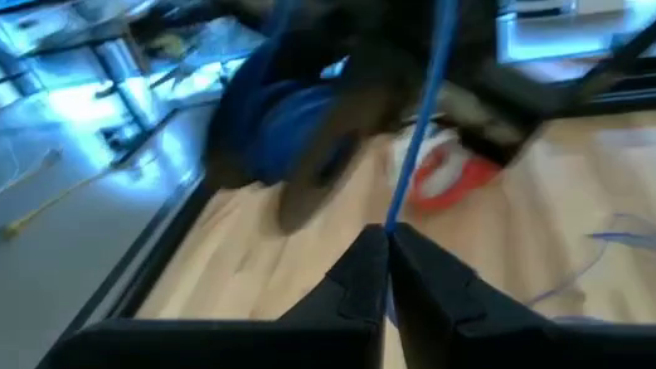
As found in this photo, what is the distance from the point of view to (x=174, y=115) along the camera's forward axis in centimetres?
309.9

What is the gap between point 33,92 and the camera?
3950 mm

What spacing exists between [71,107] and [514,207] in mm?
4243

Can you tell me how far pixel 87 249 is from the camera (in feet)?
6.618

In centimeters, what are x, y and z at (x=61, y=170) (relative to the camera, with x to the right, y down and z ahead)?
(-180.6, -9.5, 281.3)

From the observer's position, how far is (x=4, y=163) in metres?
3.170

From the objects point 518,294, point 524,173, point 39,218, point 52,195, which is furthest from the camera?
point 52,195

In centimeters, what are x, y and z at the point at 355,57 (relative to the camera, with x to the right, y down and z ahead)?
(1.2, -5.3, 17.0)

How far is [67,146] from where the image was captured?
3.140 m

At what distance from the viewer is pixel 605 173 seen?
0.435 meters

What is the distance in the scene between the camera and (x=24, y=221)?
2384 millimetres

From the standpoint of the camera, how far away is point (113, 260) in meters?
1.902

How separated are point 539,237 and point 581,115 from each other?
0.757ft

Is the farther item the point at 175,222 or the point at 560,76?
the point at 560,76

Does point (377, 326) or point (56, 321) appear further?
point (56, 321)

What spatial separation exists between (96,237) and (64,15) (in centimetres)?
124.9

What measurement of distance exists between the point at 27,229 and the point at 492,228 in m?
2.634

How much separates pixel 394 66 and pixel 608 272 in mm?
307

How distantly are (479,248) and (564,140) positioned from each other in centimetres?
21.0

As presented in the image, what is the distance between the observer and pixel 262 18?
212 mm

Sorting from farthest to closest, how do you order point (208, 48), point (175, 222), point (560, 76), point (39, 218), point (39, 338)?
point (208, 48) > point (39, 218) > point (39, 338) > point (560, 76) > point (175, 222)

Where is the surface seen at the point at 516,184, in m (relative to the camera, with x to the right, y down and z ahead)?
(0.217, 0.000, 0.457)

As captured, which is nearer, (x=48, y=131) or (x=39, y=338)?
(x=39, y=338)
